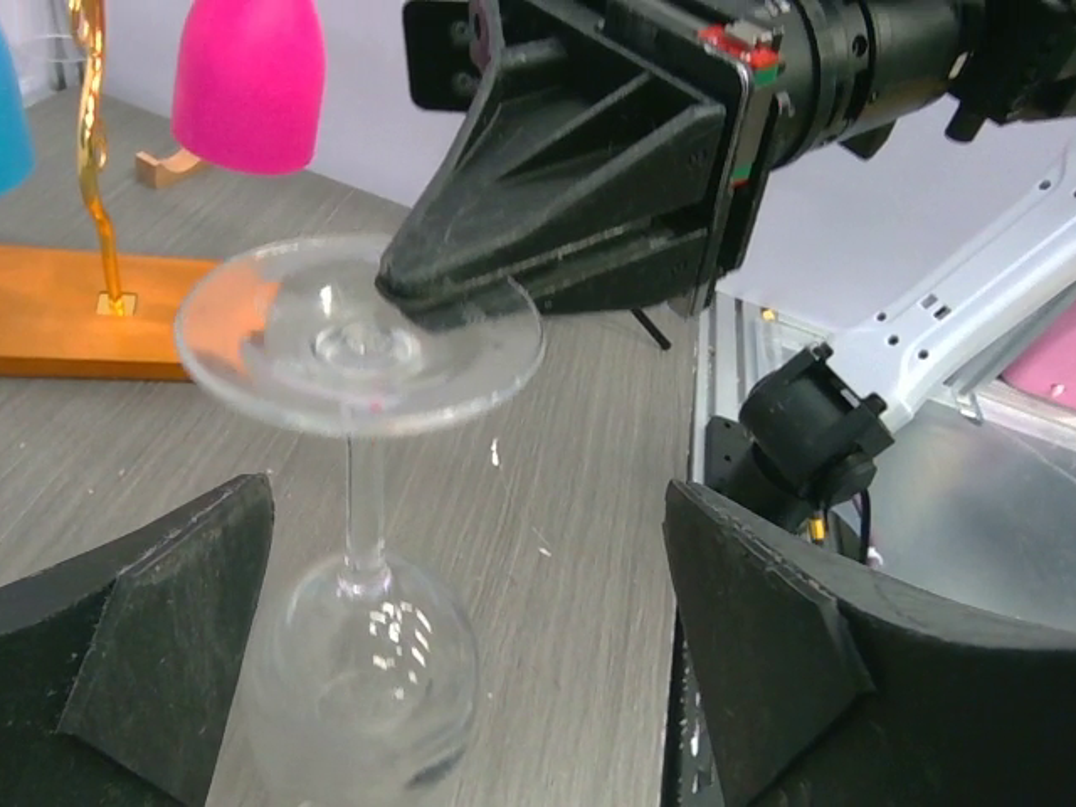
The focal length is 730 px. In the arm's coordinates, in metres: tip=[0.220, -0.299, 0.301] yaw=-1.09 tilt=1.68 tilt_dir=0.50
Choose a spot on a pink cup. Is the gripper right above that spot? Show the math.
Pink cup: pixel (249, 91)
Going straight down, the gripper lands at: (463, 494)
Error right in the picture ≈ -0.110 m
Error up in the picture ≈ 0.300 m
Picture right, in the arm's axes = (cos(yaw), sin(yaw)) = (cos(-1.09), sin(-1.09)) = (0.462, -0.887)
Picture up, in the arm's axes = (-sin(yaw), cos(yaw)) = (0.887, 0.462)
Move = error right × picture right + error up × picture up = -0.110 × (0.462, -0.887) + 0.300 × (0.887, 0.462) = (0.215, 0.236) m
Goal = tip + move = (0.220, -0.299) + (0.215, 0.236) = (0.435, -0.063) m
Length of the move = √(0.215² + 0.236²) = 0.319 m
Lined up (within 0.02 m)? 0.319 ≥ 0.02, so no
